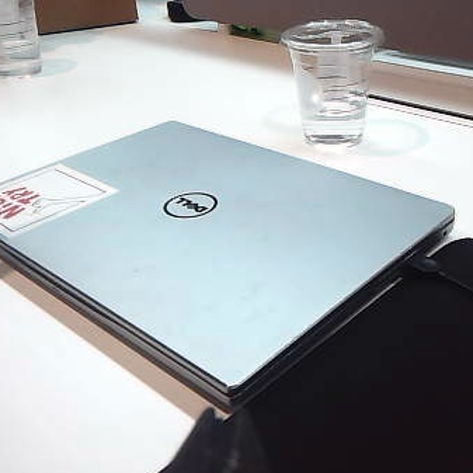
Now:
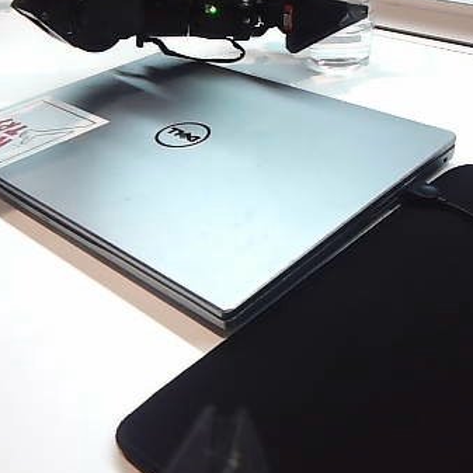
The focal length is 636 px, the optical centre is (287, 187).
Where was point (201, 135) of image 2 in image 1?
[208, 206]
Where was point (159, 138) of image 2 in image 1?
[167, 208]
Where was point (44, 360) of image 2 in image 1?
[52, 434]
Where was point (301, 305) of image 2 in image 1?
[305, 381]
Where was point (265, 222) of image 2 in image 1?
[271, 296]
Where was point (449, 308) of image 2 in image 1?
[451, 386]
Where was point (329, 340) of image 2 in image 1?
[332, 418]
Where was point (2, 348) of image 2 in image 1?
[10, 422]
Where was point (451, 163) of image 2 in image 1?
[451, 236]
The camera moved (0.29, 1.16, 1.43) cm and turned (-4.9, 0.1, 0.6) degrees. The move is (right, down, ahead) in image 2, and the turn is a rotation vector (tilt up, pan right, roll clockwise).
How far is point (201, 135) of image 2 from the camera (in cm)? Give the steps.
Same point in image 1: (208, 206)
Lens distortion: small
Corrected for the turn = (208, 206) rotated by (4.9, -0.1, -0.6) degrees = (207, 152)
Shift in y = 152 - 135 = 17 px
Pixels from centre = 152 - 187 = -35 px
Depth = (focal length * move down - pixels from centre * move ahead) / shift = (636 * 1.16 - (-35) * 1.43) / 17 = (737.76 - (-50.05)) / 17 = 787.81 / 17 = 46.3 cm
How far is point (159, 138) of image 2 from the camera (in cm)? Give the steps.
Same point in image 1: (167, 208)
Lens distortion: small
Corrected for the turn = (167, 208) rotated by (4.9, -0.1, -0.6) degrees = (166, 155)
Shift in y = 155 - 138 = 17 px
Pixels from centre = 155 - 187 = -32 px
Depth = (focal length * move down - pixels from centre * move ahead) / shift = (636 * 1.16 - (-32) * 1.43) / 17 = (737.76 - (-45.76)) / 17 = 783.52 / 17 = 46.1 cm
